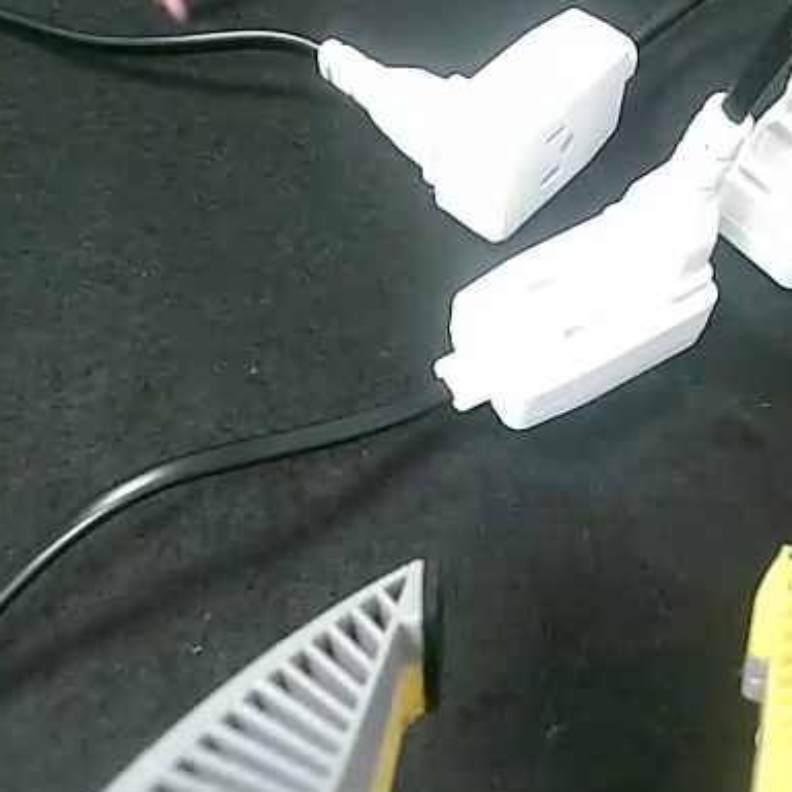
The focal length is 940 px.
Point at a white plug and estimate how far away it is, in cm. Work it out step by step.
Position in the image: (615, 293)
Opposite edges: (459, 407), (716, 210)
Span in pixels = √((716 − 459)² + (407 − 210)²) = 324 px
Physical span ≈ 6.2 cm
Distance from the camera = focal length × physical span / span in pixels = 940 × 6.2 / 324 = 18.0 cm
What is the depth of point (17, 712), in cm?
17.0
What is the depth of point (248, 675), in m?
0.100
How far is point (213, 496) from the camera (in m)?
0.188
